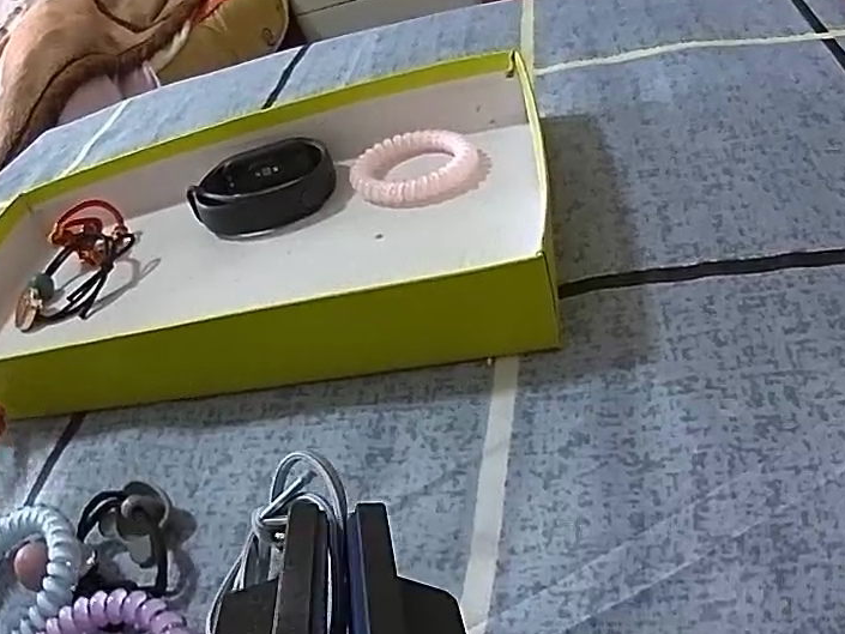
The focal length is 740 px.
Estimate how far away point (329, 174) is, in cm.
30.6
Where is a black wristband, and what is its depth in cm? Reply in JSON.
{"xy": [263, 194], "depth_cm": 29.6}
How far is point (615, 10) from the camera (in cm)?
35.4
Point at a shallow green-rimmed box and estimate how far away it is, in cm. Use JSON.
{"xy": [236, 319], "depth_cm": 21.2}
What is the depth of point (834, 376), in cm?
15.7
